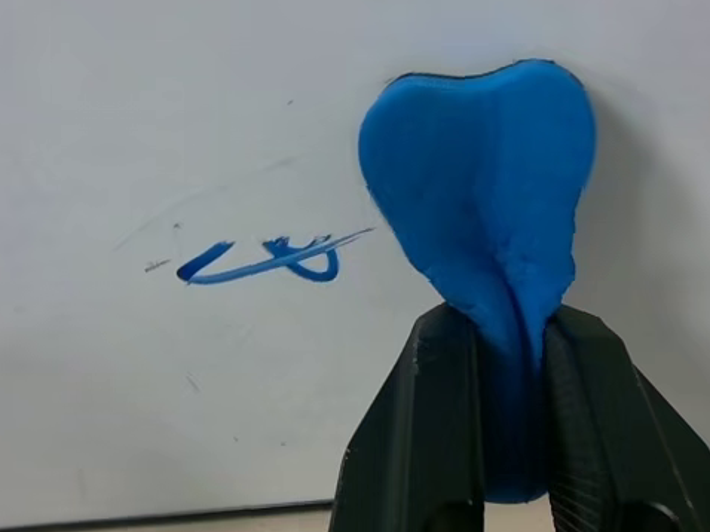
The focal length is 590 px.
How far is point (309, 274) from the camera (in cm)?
12.3
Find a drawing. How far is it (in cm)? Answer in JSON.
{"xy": [284, 256], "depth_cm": 12.1}
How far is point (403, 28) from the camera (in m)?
0.10
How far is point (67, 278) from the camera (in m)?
0.12
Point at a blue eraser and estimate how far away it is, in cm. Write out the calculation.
Location: (476, 161)
Edges: (469, 77), (520, 499)
Span in the image = √((520 − 469)² + (499 − 77)²) = 425 px
Actual span ≈ 6.3 cm
Depth = focal length × actual span / span in the image = 590 × 6.3 / 425 = 8.7 cm
